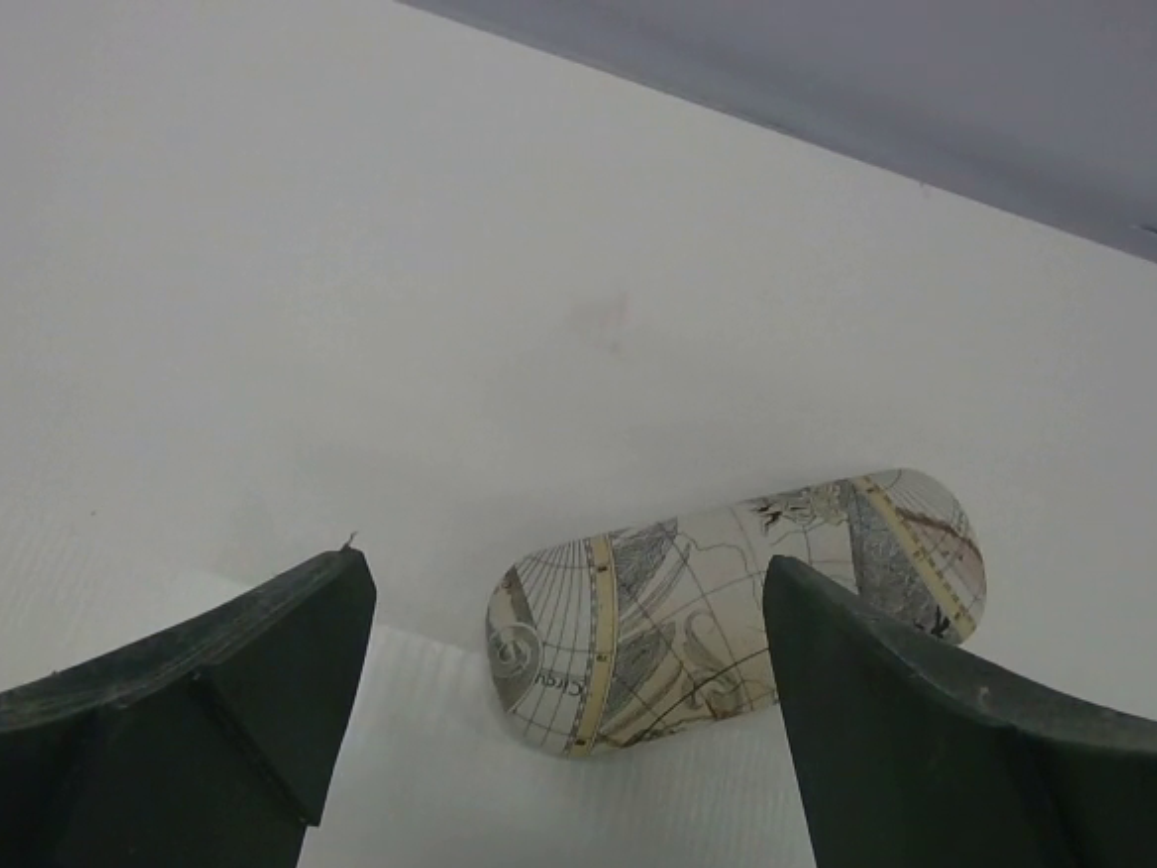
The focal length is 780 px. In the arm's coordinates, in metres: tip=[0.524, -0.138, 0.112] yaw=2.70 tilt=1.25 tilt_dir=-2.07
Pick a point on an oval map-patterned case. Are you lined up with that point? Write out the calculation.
Oval map-patterned case: at (625, 635)
Where the gripper would land if lowered straight down: (530, 627)
Error right in the picture ≈ 0.026 m
Error up in the picture ≈ -0.002 m
Picture right, in the arm's axes = (cos(yaw), sin(yaw)) = (cos(2.70), sin(2.70)) = (-0.904, 0.427)
Picture up, in the arm's axes = (-sin(yaw), cos(yaw)) = (-0.427, -0.904)
Move = error right × picture right + error up × picture up = 0.026 × (-0.904, 0.427) + (-0.002) × (-0.427, -0.904) = (-0.023, 0.013) m
Target = tip + move = (0.524, -0.138) + (-0.023, 0.013) = (0.501, -0.125) m
Length of the move = √((-0.023)² + 0.013²) = 0.026 m
Lined up (within 0.02 m)? 0.026 ≥ 0.02, so no
